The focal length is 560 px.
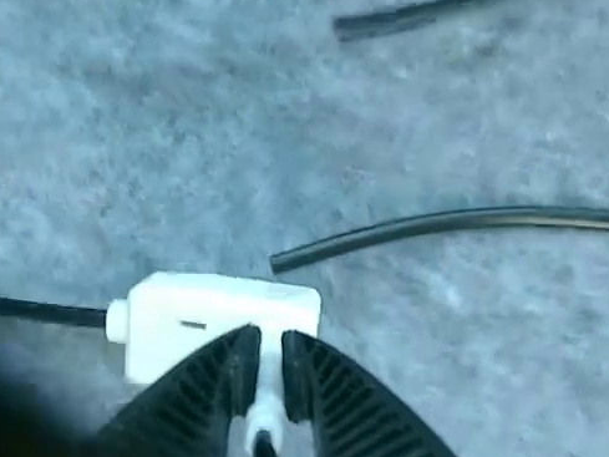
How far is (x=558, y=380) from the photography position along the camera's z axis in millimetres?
136

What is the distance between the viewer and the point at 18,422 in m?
0.158

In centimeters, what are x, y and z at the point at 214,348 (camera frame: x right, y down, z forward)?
(-1.8, 2.4, 11.1)

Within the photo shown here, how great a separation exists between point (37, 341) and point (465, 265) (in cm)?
11.4

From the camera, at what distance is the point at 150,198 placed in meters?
0.141

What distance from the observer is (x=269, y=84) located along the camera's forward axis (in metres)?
0.131

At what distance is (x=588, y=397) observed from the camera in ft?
0.447

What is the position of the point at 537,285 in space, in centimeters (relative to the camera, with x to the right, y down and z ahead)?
(5.5, 1.4, 13.2)

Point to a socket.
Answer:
[216,311]

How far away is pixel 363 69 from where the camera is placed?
128 mm

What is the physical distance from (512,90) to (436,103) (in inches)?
0.66

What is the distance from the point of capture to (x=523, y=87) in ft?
0.410

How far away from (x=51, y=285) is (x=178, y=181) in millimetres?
46

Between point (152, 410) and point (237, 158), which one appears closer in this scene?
point (152, 410)

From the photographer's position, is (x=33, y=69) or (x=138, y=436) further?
(x=33, y=69)

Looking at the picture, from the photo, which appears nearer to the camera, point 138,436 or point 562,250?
point 138,436

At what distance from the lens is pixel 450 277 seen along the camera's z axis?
13.4 cm

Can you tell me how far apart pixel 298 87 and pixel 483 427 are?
0.315 feet
